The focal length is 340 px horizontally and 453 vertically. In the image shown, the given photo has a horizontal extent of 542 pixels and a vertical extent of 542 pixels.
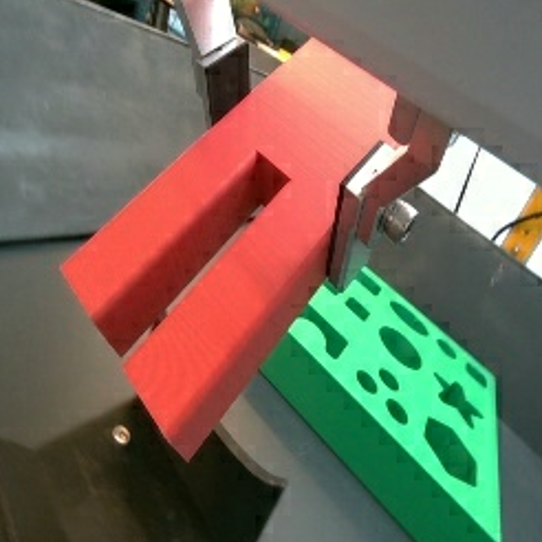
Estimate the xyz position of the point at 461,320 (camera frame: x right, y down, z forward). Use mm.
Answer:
(282, 55, 508)

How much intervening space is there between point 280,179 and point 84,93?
0.347 metres

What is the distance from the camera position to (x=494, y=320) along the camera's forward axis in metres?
0.488

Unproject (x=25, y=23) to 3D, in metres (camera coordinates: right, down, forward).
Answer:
(-0.251, -0.190, 0.344)

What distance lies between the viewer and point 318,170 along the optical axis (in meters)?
0.131

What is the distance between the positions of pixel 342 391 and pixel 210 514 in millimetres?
137

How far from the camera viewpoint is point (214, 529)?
21.5 cm

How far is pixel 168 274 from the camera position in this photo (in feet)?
0.418

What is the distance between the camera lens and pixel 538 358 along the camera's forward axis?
1.514ft

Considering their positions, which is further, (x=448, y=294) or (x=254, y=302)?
(x=448, y=294)

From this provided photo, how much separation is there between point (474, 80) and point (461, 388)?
0.392 meters

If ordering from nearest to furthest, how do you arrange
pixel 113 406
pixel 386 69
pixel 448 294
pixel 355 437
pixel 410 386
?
pixel 386 69 < pixel 113 406 < pixel 355 437 < pixel 410 386 < pixel 448 294

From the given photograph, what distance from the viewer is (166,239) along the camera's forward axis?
4.77 inches

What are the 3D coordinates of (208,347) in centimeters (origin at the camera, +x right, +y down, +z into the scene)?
(-1.9, 1.7, 10.3)

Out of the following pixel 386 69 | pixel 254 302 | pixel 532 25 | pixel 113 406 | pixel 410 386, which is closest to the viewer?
pixel 532 25

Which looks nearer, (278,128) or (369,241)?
(369,241)

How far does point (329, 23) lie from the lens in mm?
78

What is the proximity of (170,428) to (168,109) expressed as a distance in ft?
1.437

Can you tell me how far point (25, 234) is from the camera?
317 millimetres

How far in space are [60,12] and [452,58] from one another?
44.8cm

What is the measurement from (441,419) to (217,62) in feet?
1.033

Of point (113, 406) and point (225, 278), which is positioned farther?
point (113, 406)

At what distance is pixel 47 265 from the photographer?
31.8 cm
